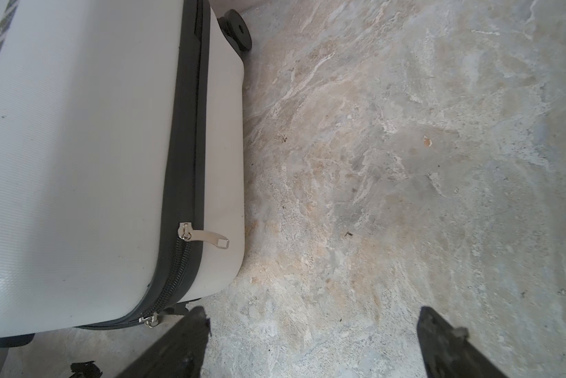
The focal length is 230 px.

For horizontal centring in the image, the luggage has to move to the right.
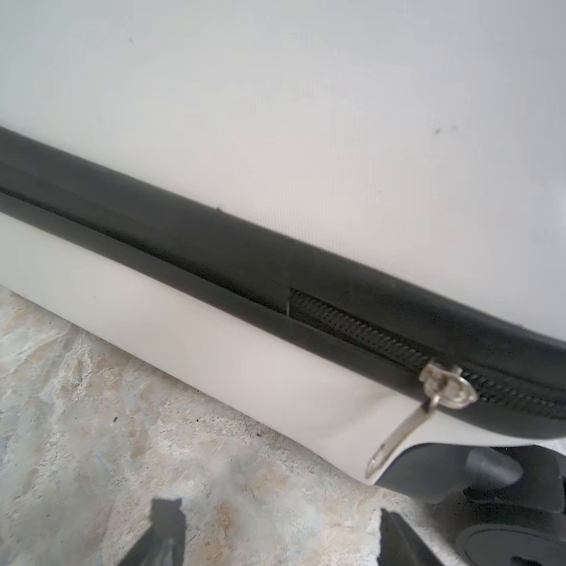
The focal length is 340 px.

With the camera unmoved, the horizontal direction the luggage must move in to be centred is left.
